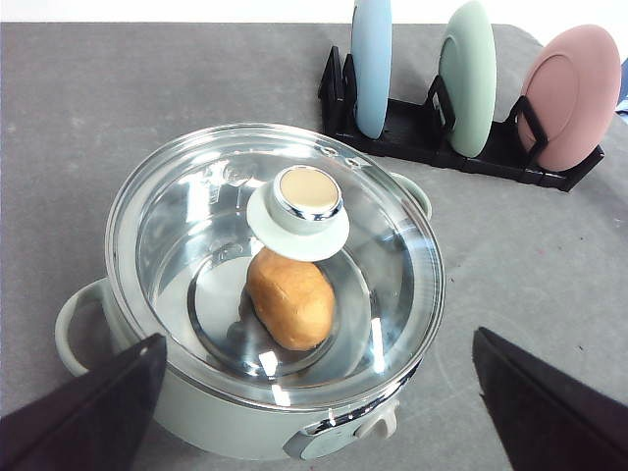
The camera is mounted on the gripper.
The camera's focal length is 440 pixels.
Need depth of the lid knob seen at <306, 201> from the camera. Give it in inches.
10.9 in

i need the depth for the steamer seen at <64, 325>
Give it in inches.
10.5 in

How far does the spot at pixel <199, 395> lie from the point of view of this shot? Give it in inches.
10.1 in

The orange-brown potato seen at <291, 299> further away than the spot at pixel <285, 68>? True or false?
false

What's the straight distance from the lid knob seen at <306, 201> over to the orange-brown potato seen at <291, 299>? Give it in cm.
10.0 cm

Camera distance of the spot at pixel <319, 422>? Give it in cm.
27.6 cm

